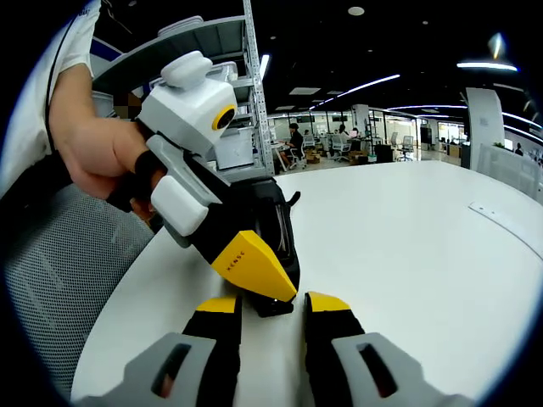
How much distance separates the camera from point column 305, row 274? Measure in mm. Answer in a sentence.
It's roughly 151 mm from the lens.

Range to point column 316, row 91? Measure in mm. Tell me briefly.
4460 mm from the camera.

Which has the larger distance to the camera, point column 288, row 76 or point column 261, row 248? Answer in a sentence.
My answer is point column 288, row 76.

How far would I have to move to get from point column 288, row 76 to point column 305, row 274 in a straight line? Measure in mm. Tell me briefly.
Around 4792 mm.

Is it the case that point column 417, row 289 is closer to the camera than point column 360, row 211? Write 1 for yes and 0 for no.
1

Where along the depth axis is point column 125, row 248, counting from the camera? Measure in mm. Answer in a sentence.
I'd say 206 mm.

